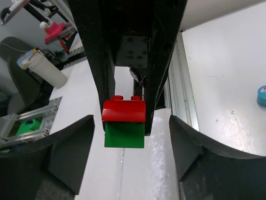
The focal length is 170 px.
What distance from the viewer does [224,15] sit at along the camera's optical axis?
0.63 metres

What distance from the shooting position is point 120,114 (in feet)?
0.41

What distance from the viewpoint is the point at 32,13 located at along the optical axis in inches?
45.73

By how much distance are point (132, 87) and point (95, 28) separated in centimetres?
49.8

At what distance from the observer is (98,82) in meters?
0.15

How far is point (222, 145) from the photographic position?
84mm

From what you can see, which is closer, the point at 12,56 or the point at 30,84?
the point at 30,84

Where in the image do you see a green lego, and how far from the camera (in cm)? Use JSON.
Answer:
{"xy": [124, 135], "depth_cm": 13.6}

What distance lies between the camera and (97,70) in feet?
0.47

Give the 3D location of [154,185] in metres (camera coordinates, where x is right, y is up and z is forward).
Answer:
(0.049, -0.198, 0.402)

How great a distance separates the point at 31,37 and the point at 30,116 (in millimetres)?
1981

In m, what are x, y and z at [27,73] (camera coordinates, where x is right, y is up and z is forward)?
(-1.224, 0.312, 2.014)

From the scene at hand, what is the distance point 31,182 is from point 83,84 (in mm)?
745

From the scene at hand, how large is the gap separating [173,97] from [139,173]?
23.5cm

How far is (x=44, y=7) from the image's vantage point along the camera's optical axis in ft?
3.67

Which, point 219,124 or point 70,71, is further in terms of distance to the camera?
point 70,71

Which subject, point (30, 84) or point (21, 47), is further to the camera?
point (21, 47)

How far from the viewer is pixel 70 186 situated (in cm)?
9.8
